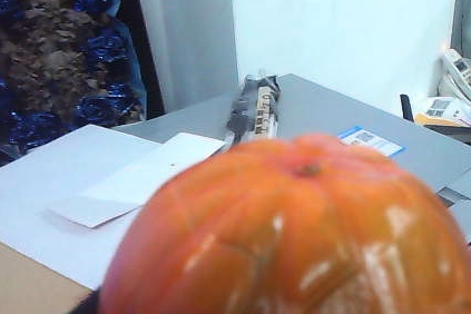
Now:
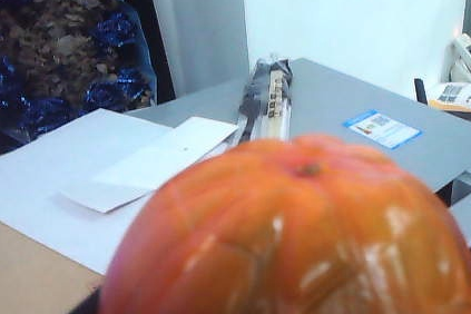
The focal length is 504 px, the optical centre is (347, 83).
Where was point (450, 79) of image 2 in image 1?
[438, 93]
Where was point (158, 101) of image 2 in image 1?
[148, 117]
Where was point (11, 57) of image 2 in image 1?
[2, 72]
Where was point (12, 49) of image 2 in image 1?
[4, 64]
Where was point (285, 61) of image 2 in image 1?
[273, 77]
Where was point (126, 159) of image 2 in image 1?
[114, 175]
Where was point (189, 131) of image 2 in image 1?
[177, 147]
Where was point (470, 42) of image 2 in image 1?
[457, 57]
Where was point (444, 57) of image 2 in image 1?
[432, 72]
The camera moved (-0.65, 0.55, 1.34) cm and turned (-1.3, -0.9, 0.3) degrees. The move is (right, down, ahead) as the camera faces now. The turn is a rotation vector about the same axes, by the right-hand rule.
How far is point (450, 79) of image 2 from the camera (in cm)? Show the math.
Match in image 1: (438, 93)
Lens distortion: small
Without the rotation = (438, 93) rotated by (1.3, 0.9, -0.3) degrees = (446, 81)
Shift in x = 446 - 450 = -4 px, too small to triangulate
Depth by eye ≈ 117.0 cm
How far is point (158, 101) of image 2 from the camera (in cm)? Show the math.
Match in image 1: (148, 117)
Lens distortion: small
Without the rotation = (148, 117) rotated by (1.3, 0.9, -0.3) degrees = (157, 106)
Shift in y = 106 - 101 = 5 px, too small to triangulate
Depth by eye ≈ 66.9 cm
